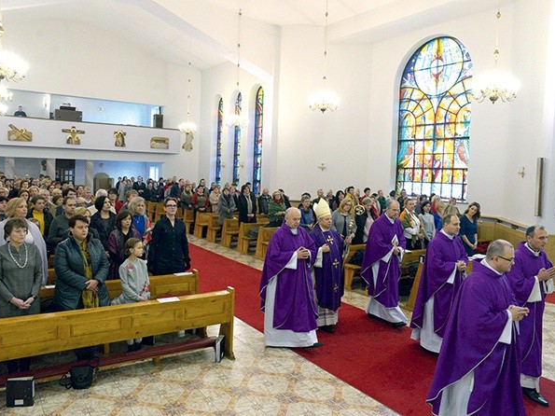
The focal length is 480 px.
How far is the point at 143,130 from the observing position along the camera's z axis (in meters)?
22.9

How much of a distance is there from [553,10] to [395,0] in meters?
4.77

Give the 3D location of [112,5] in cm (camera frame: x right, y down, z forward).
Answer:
(-635, -781, 1843)

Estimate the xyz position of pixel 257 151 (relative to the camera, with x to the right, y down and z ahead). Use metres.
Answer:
(-0.83, -2.39, 20.41)

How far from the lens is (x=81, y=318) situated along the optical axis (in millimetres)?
4443

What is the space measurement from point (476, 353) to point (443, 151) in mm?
11531

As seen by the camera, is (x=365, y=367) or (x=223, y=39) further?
(x=223, y=39)

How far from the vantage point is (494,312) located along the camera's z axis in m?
3.54

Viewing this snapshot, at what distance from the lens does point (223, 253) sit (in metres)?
11.6

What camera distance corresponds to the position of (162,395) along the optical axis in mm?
4495

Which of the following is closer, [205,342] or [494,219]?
[205,342]

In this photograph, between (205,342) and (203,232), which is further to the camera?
(203,232)

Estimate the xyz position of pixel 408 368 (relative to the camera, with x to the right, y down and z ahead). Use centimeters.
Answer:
(143, 176, 530)

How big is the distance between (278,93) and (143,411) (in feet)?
44.1

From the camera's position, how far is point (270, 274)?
228 inches

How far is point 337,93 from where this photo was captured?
631 inches

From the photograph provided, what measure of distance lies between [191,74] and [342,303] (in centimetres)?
1878

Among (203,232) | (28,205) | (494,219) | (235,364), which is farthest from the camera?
(203,232)

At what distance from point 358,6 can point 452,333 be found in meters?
12.7

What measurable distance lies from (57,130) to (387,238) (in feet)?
59.7

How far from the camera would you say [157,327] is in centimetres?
493

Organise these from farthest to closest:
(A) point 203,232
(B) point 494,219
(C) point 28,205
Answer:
1. (A) point 203,232
2. (B) point 494,219
3. (C) point 28,205

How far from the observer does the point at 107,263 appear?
5.03 metres
